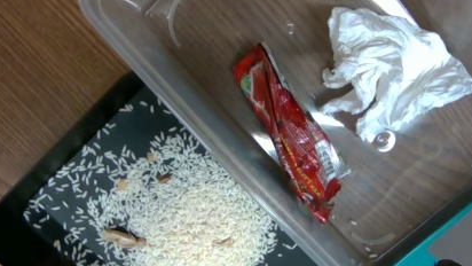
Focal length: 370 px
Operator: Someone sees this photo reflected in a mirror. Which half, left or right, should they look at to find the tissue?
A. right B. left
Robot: B.
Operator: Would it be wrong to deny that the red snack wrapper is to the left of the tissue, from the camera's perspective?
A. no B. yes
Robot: B.
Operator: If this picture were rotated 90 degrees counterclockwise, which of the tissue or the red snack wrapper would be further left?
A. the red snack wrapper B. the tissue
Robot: B.
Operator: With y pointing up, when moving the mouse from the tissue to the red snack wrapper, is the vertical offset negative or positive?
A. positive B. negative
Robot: B.
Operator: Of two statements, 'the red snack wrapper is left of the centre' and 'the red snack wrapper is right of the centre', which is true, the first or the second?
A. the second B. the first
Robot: A.
